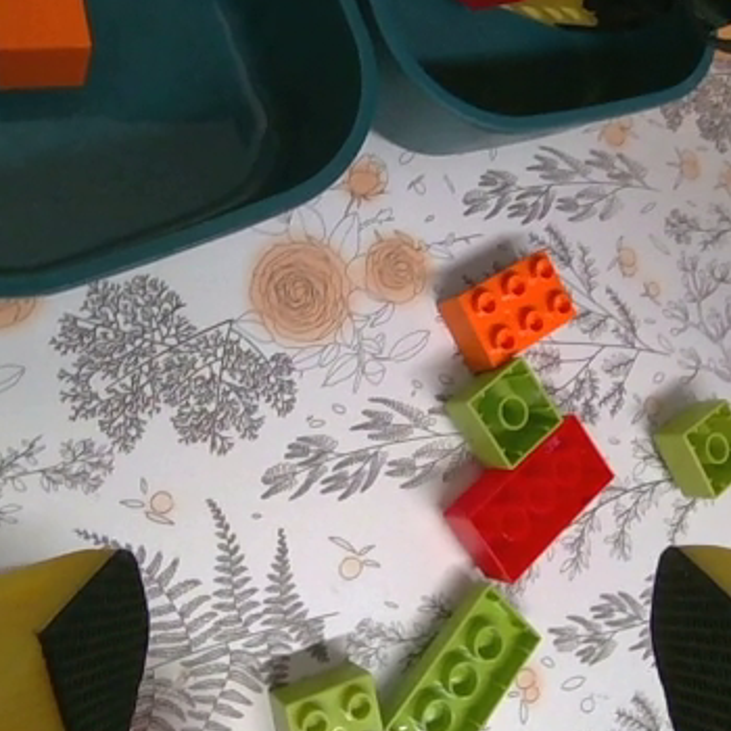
A horizontal scan of the image sees the red block at pixel (512, 514) before the orange lego at pixel (34, 40). At which edge, left or right, does the scan finish?

left

Between the orange lego at pixel (34, 40) and the red block at pixel (512, 514), which has the larger pixel column number, counting from the image's left edge: the orange lego at pixel (34, 40) or the red block at pixel (512, 514)?

the red block

